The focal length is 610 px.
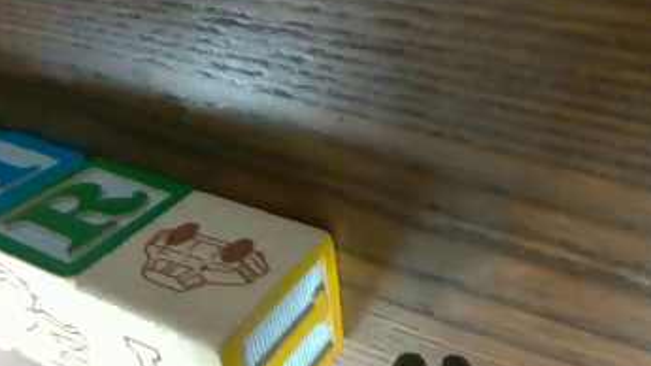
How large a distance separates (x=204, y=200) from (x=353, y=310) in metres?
0.04

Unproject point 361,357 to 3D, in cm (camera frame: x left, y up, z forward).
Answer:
(-0.8, -3.5, 12.6)

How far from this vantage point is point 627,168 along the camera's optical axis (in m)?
0.07

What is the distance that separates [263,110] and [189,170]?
2.7cm

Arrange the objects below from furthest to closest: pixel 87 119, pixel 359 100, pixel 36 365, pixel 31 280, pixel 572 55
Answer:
pixel 36 365
pixel 87 119
pixel 31 280
pixel 359 100
pixel 572 55

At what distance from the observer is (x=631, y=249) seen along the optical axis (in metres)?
0.08

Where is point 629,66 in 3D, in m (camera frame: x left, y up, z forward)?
(-0.036, 0.014, 0.068)

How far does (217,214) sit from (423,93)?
5.1 centimetres

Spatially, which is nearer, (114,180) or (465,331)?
(465,331)

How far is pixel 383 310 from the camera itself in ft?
0.38

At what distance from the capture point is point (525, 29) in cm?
7.3

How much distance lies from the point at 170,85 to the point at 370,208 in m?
0.04

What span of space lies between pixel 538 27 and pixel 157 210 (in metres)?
0.08

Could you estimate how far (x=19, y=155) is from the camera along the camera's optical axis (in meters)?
0.14

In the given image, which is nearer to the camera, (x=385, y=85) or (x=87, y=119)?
(x=385, y=85)

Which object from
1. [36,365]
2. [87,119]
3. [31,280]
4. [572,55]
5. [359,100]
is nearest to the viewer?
[572,55]

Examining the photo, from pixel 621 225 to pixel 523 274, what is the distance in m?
0.02

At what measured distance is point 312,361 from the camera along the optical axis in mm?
117

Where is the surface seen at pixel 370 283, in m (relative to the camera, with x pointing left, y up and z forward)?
(-0.009, -0.018, 0.113)

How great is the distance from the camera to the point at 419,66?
0.277 ft

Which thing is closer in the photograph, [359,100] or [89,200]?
[359,100]

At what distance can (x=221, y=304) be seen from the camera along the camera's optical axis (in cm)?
10.1

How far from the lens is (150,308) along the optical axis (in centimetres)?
10.2
